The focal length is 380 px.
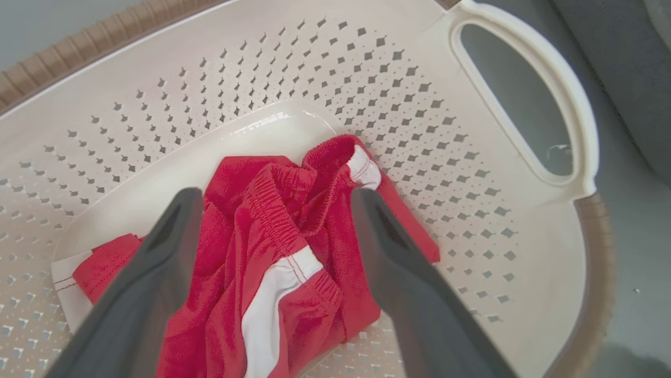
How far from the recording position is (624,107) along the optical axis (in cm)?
37.0

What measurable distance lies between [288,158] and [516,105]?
0.903 ft

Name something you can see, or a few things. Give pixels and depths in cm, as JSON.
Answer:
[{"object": "crumpled red shorts", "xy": [223, 342], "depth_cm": 21.2}, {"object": "laundry basket", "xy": [23, 79], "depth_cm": 11.8}]

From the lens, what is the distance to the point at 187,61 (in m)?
0.178

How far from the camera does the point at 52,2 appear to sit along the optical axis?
0.253 metres

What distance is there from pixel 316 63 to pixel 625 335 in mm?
365

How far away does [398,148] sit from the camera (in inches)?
10.82

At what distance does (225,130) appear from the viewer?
28.4 cm

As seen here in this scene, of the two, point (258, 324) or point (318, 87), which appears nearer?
point (258, 324)

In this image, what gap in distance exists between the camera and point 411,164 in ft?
0.898

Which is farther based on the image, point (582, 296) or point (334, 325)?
point (334, 325)

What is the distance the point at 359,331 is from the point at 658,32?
0.321m

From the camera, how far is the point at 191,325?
0.720 ft

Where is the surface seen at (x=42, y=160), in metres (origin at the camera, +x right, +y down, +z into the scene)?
(-0.141, -0.013, 0.165)

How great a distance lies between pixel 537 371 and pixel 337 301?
105mm

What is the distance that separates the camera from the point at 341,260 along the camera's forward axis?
0.862 ft

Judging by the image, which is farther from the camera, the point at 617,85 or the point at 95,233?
the point at 617,85

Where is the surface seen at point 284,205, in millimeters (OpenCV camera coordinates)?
(-31, 10, 232)
